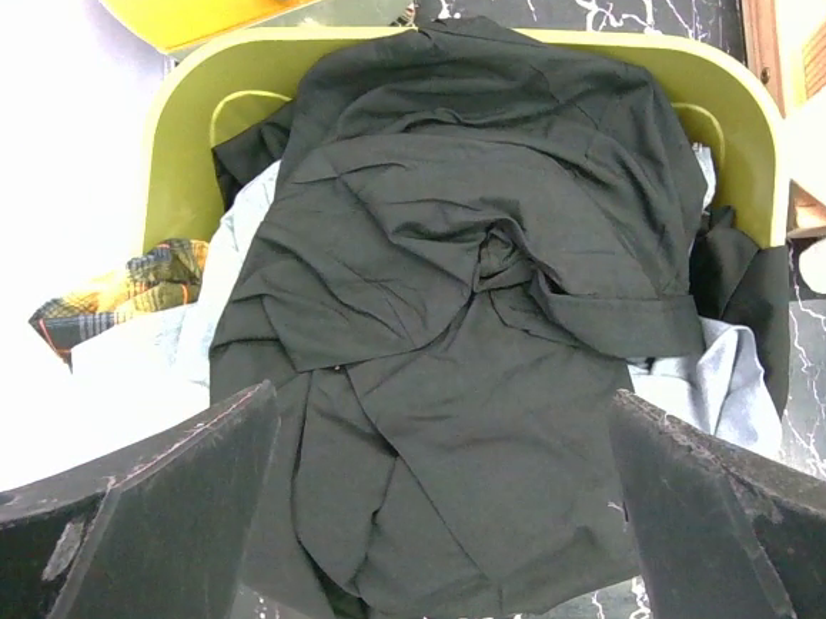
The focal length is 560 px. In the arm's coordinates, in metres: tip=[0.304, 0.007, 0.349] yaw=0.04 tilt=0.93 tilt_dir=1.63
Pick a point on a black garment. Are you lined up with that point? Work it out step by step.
Black garment: pixel (470, 303)
Going straight down, the gripper lands at: (455, 371)
Gap right in the picture ≈ 0.009 m
Gap up in the picture ≈ 0.040 m
Picture right, in the arm's axes = (cos(yaw), sin(yaw)) = (cos(0.04), sin(0.04)) = (0.999, 0.040)
Picture up, in the arm's axes = (-sin(yaw), cos(yaw)) = (-0.040, 0.999)
Move = gap right × picture right + gap up × picture up = 0.009 × (0.999, 0.040) + 0.040 × (-0.040, 0.999) = (0.007, 0.040) m
Target = tip + move = (0.304, 0.007) + (0.007, 0.040) = (0.311, 0.047) m
Length of the move = √(0.007² + 0.040²) = 0.041 m
Lined up (within 0.02 m)? 0.041 ≥ 0.02, so no
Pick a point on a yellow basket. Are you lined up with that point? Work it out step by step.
Yellow basket: pixel (186, 133)
Going straight down, the gripper lands at: (455, 371)
Gap right in the picture ≈ -0.175 m
Gap up in the picture ≈ 0.151 m
Picture right, in the arm's axes = (cos(yaw), sin(yaw)) = (cos(0.04), sin(0.04)) = (0.999, 0.040)
Picture up, in the arm's axes = (-sin(yaw), cos(yaw)) = (-0.040, 0.999)
Move = gap right × picture right + gap up × picture up = -0.175 × (0.999, 0.040) + 0.151 × (-0.040, 0.999) = (-0.181, 0.144) m
Target = tip + move = (0.304, 0.007) + (-0.181, 0.144) = (0.123, 0.151) m
Length of the move = √((-0.181)² + 0.144²) = 0.231 m
Lined up (within 0.02 m)? 0.231 ≥ 0.02, so no
